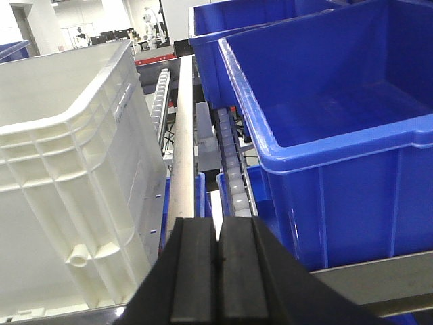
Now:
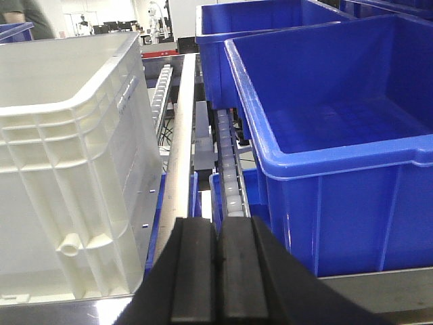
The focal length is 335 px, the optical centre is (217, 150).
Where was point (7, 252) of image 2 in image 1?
[18, 268]
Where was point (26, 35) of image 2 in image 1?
[23, 53]
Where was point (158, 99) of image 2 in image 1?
[158, 104]
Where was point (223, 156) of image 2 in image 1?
[226, 155]
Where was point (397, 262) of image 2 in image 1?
[408, 246]
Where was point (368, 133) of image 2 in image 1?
[370, 119]
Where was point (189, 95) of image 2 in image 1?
[188, 97]
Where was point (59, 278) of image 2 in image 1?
[71, 290]
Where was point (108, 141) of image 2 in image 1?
[107, 151]
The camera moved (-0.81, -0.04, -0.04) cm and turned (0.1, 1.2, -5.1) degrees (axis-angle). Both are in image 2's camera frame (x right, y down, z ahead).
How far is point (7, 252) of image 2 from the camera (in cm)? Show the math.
In image 1: (18, 268)
Lens distortion: small
Corrected for the turn = (18, 268) rotated by (-0.1, -1.2, 5.1) degrees = (-2, 251)
Parallax in x = -2 - 7 = -9 px, too small to triangulate
Depth by eye ≈ 32.9 cm
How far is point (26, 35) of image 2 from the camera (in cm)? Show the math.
In image 1: (23, 53)
Lens distortion: small
Corrected for the turn = (23, 53) rotated by (-0.1, -1.2, 5.1) degrees = (23, 35)
Parallax in x = 23 - 26 = -3 px, too small to triangulate
Depth by eye ≈ 113.1 cm
